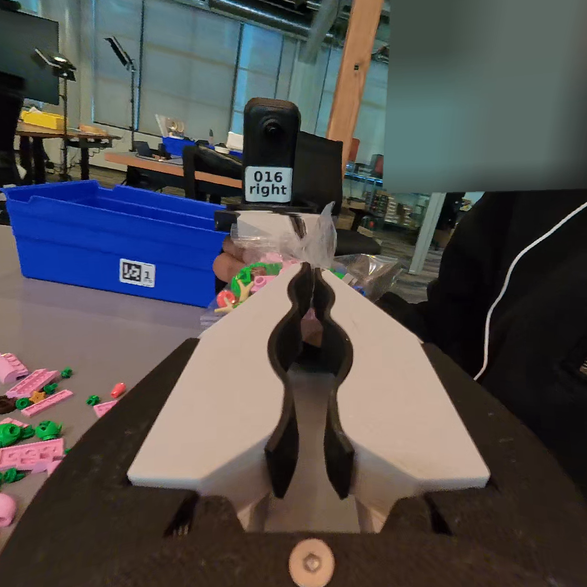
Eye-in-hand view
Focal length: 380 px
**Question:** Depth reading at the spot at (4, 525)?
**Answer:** 196 millimeters

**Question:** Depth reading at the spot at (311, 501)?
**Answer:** 239 millimeters

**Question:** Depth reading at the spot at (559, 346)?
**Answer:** 230 millimeters

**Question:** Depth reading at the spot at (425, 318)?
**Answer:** 430 millimeters

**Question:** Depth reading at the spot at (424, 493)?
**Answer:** 61 millimeters

